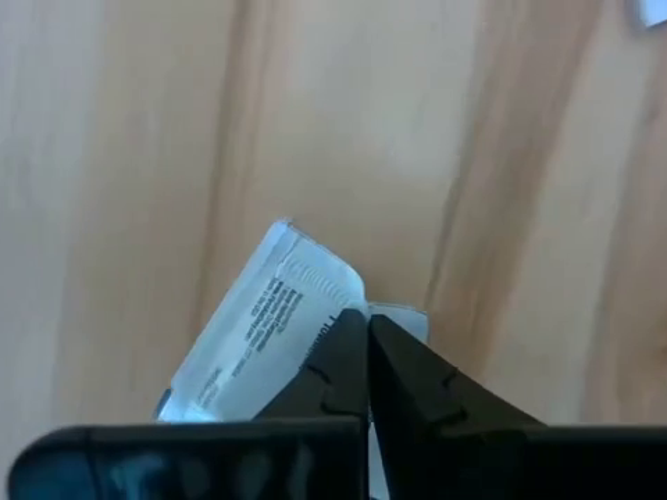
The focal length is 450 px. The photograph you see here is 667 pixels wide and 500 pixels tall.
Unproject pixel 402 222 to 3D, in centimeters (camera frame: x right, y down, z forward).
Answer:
(1.6, -0.6, 10.8)

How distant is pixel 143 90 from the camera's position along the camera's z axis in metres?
0.100

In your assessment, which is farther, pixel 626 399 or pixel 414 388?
pixel 626 399

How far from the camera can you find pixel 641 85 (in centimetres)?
10.7

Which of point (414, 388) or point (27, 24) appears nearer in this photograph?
point (414, 388)

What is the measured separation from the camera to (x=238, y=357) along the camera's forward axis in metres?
0.104

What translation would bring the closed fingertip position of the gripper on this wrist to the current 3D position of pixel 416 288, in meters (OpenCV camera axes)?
(0.011, -0.011, 0.000)

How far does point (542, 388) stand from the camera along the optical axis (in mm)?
115

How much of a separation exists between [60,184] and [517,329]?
0.114m

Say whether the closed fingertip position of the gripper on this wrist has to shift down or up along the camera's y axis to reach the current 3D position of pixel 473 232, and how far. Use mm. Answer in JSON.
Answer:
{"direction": "up", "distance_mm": 24}

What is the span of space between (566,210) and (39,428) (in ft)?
0.456

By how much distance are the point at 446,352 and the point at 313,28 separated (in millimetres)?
83

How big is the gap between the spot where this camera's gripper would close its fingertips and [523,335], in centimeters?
3.8

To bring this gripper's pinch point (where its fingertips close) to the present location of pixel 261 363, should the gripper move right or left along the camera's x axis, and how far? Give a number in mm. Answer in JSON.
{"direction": "left", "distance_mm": 26}

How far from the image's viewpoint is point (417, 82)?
104 millimetres

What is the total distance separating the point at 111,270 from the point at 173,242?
1.6cm

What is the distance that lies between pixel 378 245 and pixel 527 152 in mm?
42

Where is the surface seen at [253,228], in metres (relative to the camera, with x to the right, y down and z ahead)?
(-0.019, -0.005, 0.105)

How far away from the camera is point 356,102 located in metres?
0.104

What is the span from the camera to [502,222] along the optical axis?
0.109 m

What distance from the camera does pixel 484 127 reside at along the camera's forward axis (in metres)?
0.106

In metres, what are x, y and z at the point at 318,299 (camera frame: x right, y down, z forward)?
(-0.003, 0.011, 0.105)

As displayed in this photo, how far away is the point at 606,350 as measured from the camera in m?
0.115

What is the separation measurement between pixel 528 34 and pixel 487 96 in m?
0.017

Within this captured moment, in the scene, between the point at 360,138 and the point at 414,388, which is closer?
the point at 414,388
